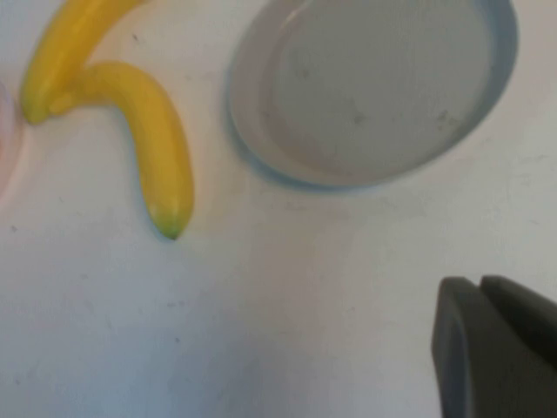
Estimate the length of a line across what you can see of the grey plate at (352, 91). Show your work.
Physical size ~ 18.6 cm
Opposite edges: (230, 92), (500, 92)
Size in pixels = 500 - 230 = 270 px
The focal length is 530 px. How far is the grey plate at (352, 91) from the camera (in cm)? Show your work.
Depth = focal length * physical size / size in pixels = 530 * 18.6 / 270 = 36.5 cm
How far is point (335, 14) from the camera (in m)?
0.404
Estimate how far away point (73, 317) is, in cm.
39.6
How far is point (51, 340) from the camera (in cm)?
40.0
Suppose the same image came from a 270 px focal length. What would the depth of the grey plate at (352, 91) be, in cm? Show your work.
Depth = focal length * physical size / size in pixels = 270 * 18.6 / 270 = 18.6 cm
